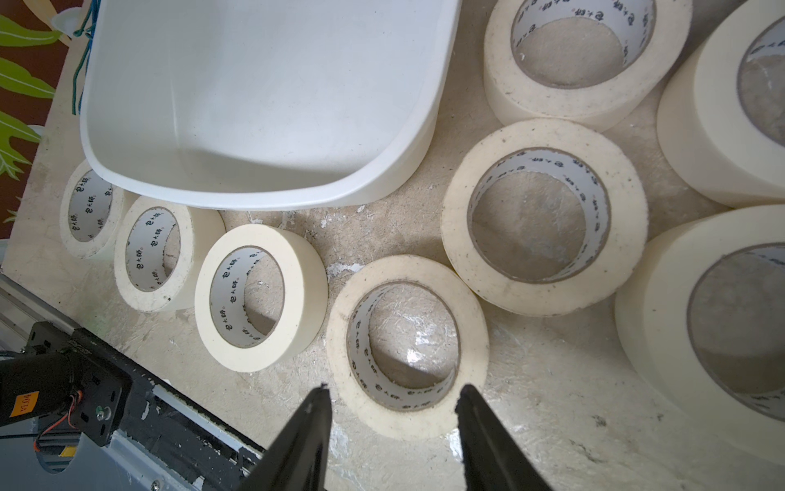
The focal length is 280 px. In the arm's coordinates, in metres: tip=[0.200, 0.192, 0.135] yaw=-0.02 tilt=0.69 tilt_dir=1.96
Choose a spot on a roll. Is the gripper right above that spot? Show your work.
Roll: at (404, 413)
Spot straight below the gripper: (442, 341)
Offset right in the image ≈ -0.020 m
Offset up in the image ≈ -0.038 m
Image right, in the arm's axes = (cos(yaw), sin(yaw)) = (cos(-0.02), sin(-0.02)) = (1.000, -0.020)
Image up, in the arm's axes = (-sin(yaw), cos(yaw)) = (0.020, 1.000)
Move = offset right × image right + offset up × image up = -0.020 × (1.000, -0.020) + (-0.038) × (0.020, 1.000) = (-0.021, -0.038) m
Goal = tip + move = (0.200, 0.192) + (-0.021, -0.038) = (0.179, 0.154) m
Length of the move = √((-0.021)² + (-0.038)²) = 0.043 m
Lined up (within 0.02 m)? 0.043 ≥ 0.02, so no
